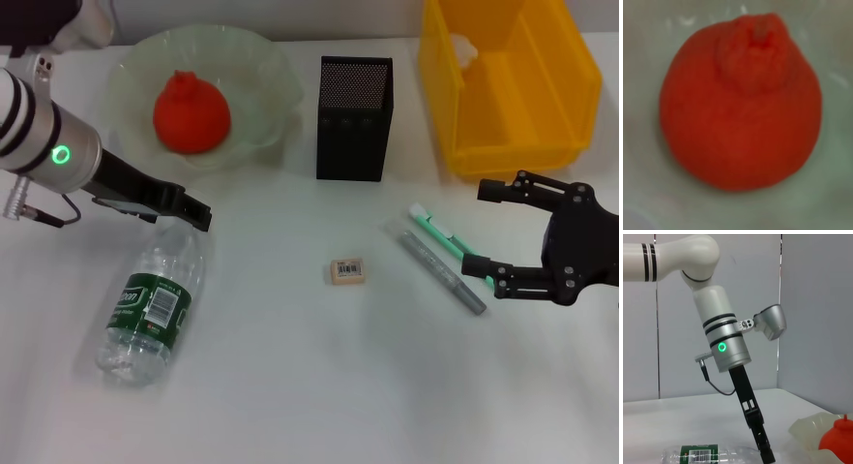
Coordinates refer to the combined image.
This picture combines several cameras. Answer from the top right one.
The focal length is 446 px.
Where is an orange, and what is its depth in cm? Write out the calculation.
Pixel: (738, 104)
Endpoints: (713, 24), (766, 187)
Size in pixels = √((766 − 713)² + (187 − 24)²) = 171 px
Real size ≈ 7.9 cm
Distance from the camera = focal length × real size ÷ size in pixels = 446 × 7.9 ÷ 171 = 20.6 cm
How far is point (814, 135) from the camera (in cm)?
22.0
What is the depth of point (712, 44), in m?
0.195
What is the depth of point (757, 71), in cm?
18.1
